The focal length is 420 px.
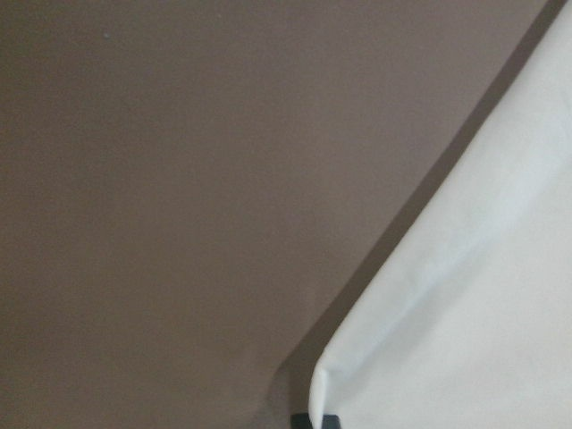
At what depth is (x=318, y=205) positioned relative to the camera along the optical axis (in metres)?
0.17

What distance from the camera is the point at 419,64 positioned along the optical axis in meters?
0.17

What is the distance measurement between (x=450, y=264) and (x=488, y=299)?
0.069ft

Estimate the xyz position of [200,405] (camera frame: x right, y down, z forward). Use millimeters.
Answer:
(-34, 74, 164)

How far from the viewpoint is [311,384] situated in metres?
0.16

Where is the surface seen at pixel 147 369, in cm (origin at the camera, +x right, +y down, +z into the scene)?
(-5.5, 6.0, 16.4)

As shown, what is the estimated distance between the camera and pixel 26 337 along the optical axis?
16.3 centimetres

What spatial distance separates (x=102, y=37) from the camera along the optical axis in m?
0.17

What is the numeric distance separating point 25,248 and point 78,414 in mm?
69

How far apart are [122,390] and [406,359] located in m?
0.11

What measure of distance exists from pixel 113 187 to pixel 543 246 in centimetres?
17.5

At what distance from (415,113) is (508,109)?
0.04m

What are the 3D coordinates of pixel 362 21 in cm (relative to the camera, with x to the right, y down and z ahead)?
(3.2, -8.2, 17.4)

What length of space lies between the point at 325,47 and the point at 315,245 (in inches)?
3.23

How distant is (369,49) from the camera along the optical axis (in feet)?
0.57

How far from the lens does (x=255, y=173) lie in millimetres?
169

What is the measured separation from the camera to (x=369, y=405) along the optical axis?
0.16 metres

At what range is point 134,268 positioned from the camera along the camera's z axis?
166mm
